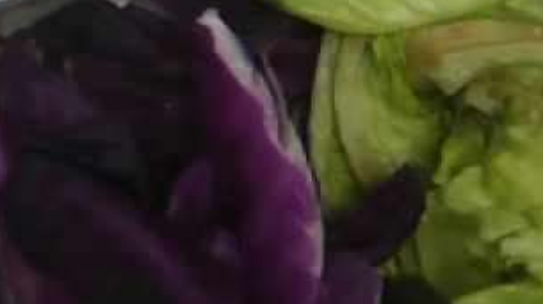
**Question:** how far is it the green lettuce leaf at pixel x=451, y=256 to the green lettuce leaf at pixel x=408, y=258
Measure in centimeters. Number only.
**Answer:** 1.0

